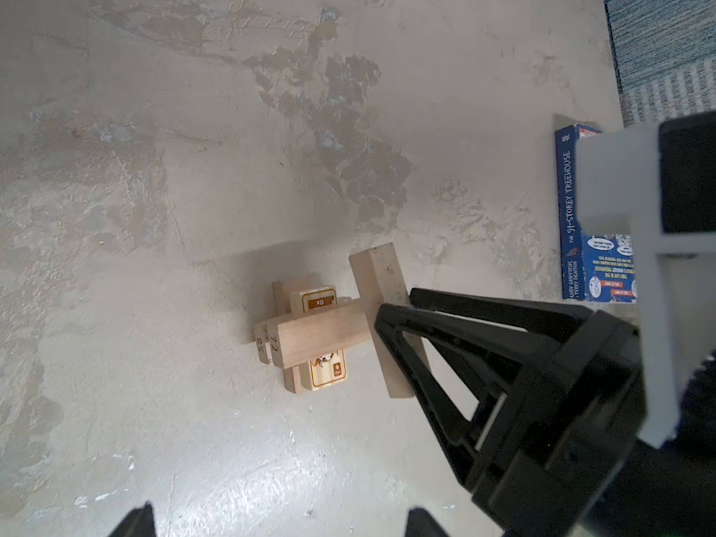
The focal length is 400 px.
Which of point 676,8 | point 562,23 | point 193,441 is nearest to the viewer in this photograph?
point 193,441

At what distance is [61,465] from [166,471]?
6.0cm

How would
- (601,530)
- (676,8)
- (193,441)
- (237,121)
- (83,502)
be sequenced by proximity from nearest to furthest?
1. (601,530)
2. (83,502)
3. (193,441)
4. (237,121)
5. (676,8)

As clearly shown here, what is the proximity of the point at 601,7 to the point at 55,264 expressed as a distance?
0.77m

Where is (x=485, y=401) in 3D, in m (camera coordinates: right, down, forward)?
(0.048, 0.049, 0.172)

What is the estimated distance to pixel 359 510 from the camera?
1.058 ft

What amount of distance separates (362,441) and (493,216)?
0.26 m

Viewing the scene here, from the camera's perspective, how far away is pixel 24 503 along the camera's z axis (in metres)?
0.18

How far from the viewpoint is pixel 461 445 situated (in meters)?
0.18

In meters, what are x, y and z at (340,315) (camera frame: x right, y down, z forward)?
(-0.014, 0.027, 0.251)

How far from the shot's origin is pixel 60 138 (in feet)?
0.67

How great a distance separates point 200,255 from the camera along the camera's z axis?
0.829 ft

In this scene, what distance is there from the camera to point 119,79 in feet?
0.74

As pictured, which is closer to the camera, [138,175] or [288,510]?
[138,175]

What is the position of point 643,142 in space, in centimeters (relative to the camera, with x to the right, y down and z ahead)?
(8.2, -3.5, 13.6)

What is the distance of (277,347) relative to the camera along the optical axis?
227 millimetres

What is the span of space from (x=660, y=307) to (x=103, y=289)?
250 mm

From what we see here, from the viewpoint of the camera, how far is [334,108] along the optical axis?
0.33 metres

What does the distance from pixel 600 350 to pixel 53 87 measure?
0.29 m

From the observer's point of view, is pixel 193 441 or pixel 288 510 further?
pixel 288 510

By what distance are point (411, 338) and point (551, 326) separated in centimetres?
6.0

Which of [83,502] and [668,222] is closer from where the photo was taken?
[668,222]

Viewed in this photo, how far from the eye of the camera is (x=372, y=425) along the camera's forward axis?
0.34 meters
